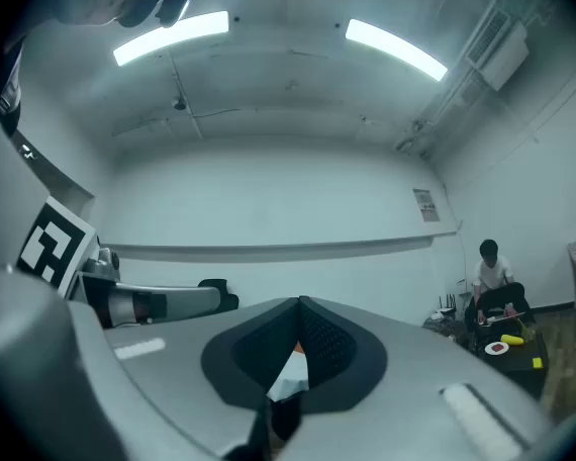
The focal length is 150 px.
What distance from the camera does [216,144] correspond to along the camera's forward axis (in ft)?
6.227

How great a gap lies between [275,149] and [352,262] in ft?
5.654

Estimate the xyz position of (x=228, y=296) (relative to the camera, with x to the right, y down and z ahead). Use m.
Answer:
(-0.552, 0.611, 1.327)

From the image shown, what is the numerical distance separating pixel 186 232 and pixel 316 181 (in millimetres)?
1564

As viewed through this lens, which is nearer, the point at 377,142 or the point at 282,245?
the point at 282,245

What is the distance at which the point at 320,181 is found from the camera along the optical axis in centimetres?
175.6

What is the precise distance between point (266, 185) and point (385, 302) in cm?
192.5

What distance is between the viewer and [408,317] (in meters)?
1.393

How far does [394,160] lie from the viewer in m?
1.999

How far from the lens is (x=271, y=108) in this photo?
160.7 centimetres

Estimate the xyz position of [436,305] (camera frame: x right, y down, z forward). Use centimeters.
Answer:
(199.3, 106.3, 142.8)

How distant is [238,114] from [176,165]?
3.535 feet

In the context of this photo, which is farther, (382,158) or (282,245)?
(382,158)

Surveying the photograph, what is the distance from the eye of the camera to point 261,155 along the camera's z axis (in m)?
1.847

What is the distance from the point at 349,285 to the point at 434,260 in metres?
1.457

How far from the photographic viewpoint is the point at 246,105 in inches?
64.17

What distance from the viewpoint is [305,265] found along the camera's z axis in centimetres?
157.2

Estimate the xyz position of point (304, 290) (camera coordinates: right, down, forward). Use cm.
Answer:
(16.3, 61.1, 148.6)

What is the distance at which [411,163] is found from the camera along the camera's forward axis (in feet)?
6.647

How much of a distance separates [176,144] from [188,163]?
58.9 centimetres

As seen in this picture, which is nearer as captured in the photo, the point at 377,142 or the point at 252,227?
the point at 252,227
